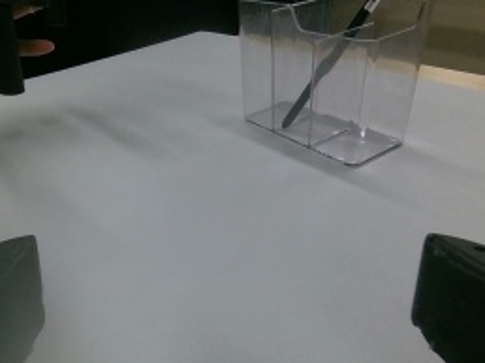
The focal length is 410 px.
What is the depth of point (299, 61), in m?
0.284
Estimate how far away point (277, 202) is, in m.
0.265
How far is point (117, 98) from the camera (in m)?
0.459
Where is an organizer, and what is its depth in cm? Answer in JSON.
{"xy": [328, 61], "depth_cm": 26.3}
